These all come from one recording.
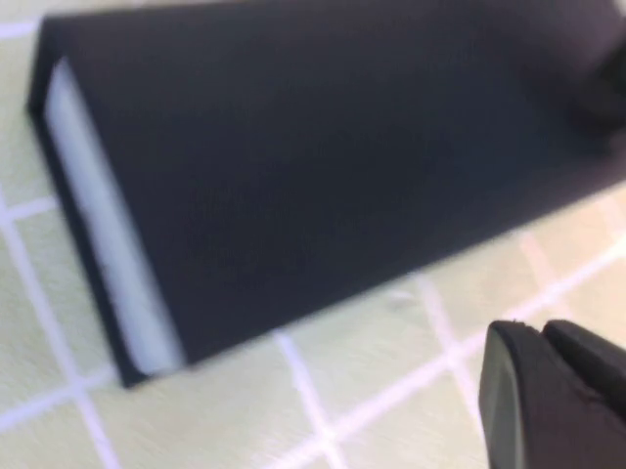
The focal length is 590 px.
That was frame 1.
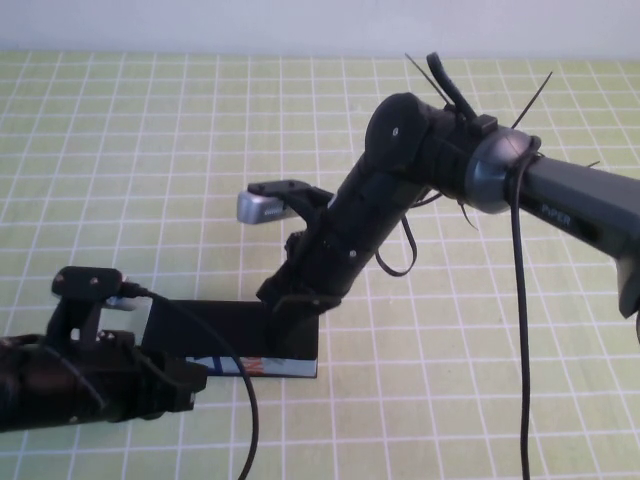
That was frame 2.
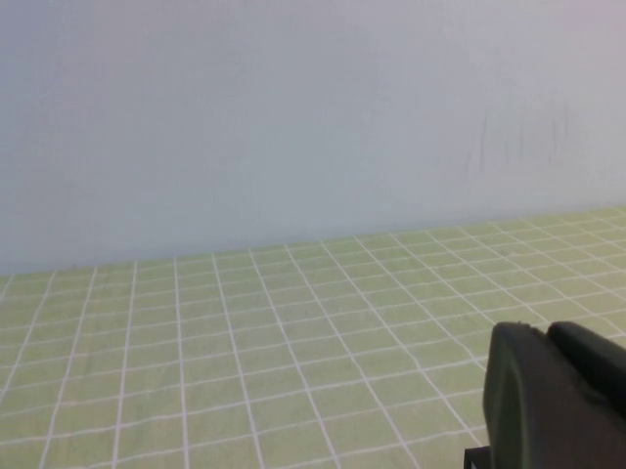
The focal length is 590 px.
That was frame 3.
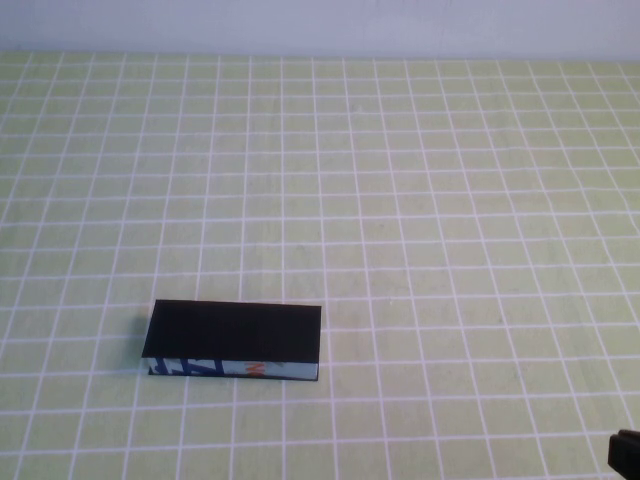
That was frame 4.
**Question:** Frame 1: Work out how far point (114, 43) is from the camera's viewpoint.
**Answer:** 4.5 inches

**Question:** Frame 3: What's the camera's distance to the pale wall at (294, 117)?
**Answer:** 28.8 inches

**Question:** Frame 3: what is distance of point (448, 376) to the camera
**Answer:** 18.5 inches

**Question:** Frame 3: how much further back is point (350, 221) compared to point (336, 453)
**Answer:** 15.8 inches

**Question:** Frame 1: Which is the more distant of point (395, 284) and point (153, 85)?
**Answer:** point (395, 284)

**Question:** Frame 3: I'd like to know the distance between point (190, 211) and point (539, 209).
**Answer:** 19.0 inches

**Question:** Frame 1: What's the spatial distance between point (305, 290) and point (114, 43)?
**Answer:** 2.4 inches

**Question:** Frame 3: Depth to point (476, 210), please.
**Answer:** 32.4 inches

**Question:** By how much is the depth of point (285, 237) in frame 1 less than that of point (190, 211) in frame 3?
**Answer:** 24.9 inches

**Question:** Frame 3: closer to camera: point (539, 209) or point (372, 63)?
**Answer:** point (372, 63)

